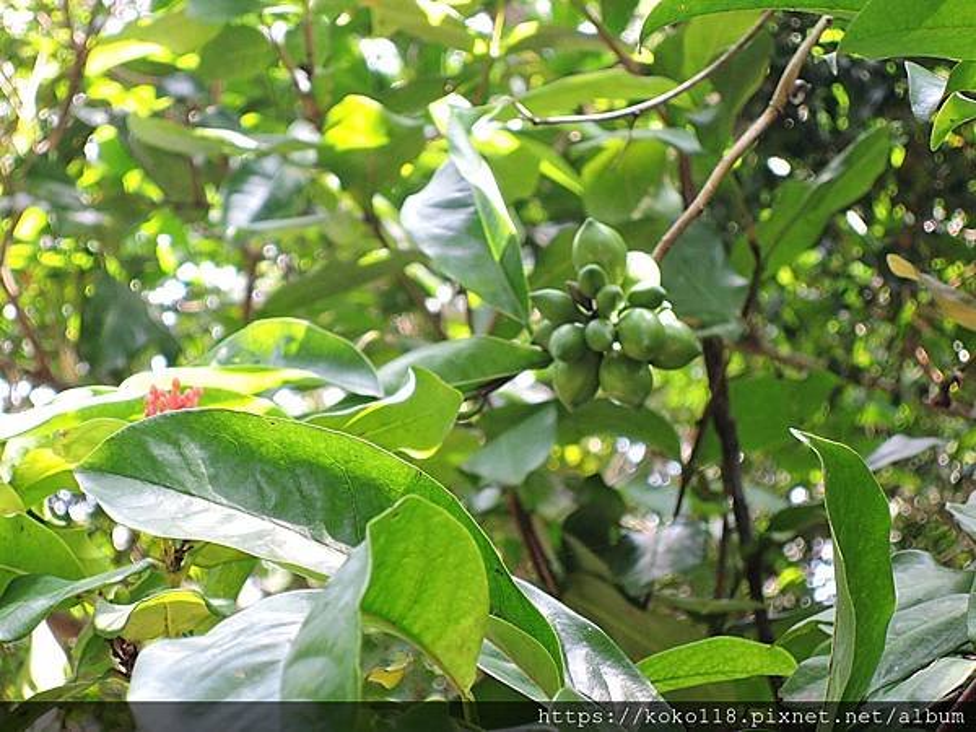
depth of the green leaf seen at (274, 495): 50.7 cm
pixel (941, 257) vs the shaded leaf seen at (298, 353) closest: The shaded leaf seen at (298, 353)
camera-to-cluster of green fruit distance: 68.8 cm
pixel (618, 156) z-depth: 84.5 cm
